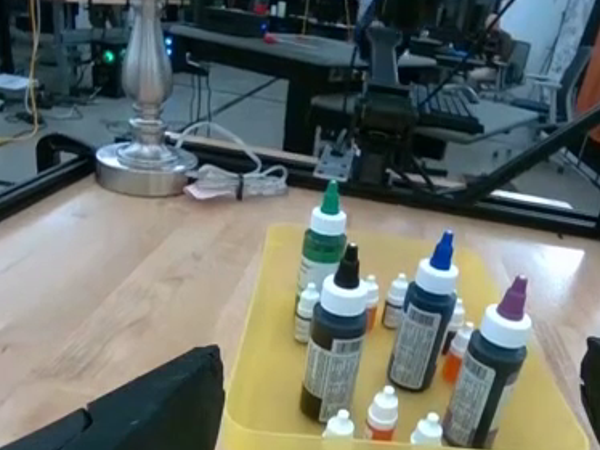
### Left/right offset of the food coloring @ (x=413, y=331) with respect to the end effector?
Right 32 millimeters.

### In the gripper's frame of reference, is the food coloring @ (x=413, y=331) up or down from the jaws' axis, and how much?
Down 110 millimeters.

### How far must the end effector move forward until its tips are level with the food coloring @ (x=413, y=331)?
Roughly 223 millimeters.

